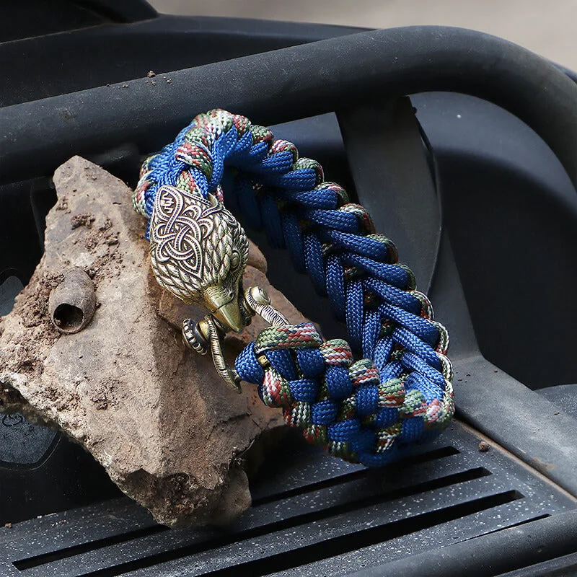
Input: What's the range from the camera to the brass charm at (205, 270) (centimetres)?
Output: around 35.1 centimetres
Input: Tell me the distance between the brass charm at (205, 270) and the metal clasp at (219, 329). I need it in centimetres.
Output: around 1.6 centimetres
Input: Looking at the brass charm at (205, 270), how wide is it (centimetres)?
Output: around 2.0 centimetres
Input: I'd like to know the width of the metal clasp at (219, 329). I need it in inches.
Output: around 0.8 inches
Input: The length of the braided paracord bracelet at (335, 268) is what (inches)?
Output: around 3.6 inches
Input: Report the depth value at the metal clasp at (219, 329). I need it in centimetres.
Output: around 35.9 centimetres
